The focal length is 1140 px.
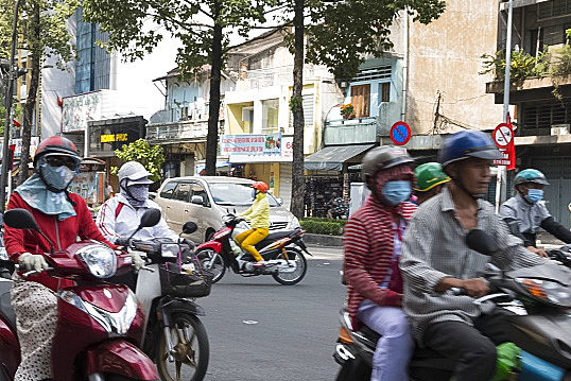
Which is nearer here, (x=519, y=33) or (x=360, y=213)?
(x=360, y=213)

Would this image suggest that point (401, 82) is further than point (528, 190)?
Yes

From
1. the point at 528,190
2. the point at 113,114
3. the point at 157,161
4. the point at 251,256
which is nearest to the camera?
the point at 528,190

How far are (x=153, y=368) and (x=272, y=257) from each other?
1337 cm

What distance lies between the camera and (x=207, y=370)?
903 cm

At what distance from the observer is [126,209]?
31.8ft

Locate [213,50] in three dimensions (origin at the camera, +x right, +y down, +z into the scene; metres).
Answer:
(-2.13, -4.16, 33.90)

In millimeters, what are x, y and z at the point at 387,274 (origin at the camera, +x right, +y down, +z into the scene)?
(521, 429, 5882)

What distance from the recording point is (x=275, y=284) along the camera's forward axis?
1839 cm

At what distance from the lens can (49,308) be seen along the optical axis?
5.38 meters

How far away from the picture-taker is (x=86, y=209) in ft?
20.3

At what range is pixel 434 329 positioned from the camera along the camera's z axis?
4796 mm

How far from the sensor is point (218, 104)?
33902 millimetres

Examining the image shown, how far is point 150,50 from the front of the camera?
34275 millimetres

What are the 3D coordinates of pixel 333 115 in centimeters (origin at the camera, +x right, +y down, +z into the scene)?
(197, -310, 4736)

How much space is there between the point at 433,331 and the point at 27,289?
2.01m

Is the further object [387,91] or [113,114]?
[113,114]

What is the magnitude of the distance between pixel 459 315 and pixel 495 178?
35.9 m

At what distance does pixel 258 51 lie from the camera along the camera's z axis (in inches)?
2019

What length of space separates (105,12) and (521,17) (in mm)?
15611

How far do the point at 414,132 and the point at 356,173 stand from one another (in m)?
2.78

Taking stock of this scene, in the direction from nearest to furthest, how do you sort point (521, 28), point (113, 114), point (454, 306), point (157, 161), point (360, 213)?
1. point (454, 306)
2. point (360, 213)
3. point (521, 28)
4. point (157, 161)
5. point (113, 114)

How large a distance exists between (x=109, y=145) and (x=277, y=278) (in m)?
44.9
